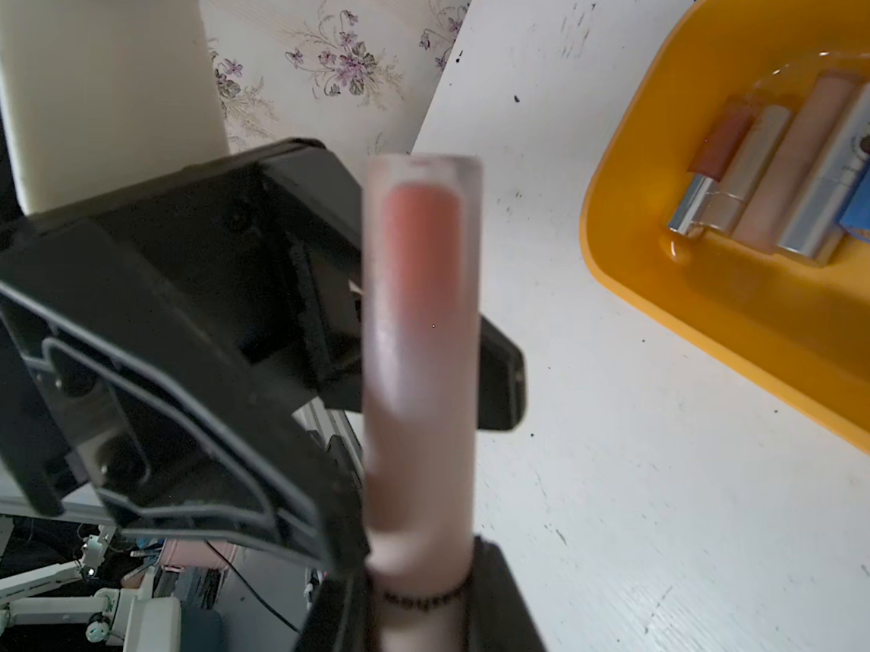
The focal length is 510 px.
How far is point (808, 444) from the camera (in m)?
0.219
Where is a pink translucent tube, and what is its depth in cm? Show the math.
Pixel: (427, 596)
Edge pixels: (366, 446), (474, 447)
Size in pixels = √((474 − 366)² + (447 − 446)²) = 108 px
Actual size ≈ 1.7 cm
Depth = focal length × actual size / size in pixels = 510 × 1.7 / 108 = 8.0 cm
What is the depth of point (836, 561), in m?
0.201
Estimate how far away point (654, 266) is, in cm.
29.4
